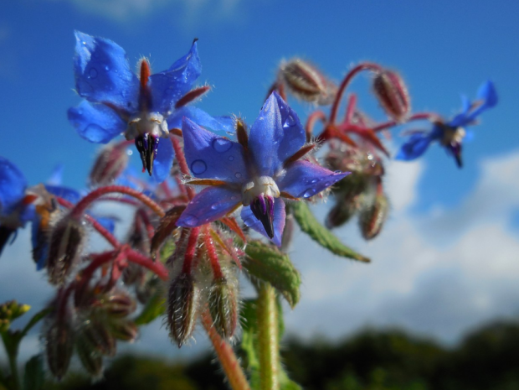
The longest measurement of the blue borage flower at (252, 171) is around 2.4 centimeters.
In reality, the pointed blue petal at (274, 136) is 0.8 centimeters wide.
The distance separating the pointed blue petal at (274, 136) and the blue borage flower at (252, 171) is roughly 0.6 centimeters.
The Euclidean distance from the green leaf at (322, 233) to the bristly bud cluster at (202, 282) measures 3.5 centimeters.
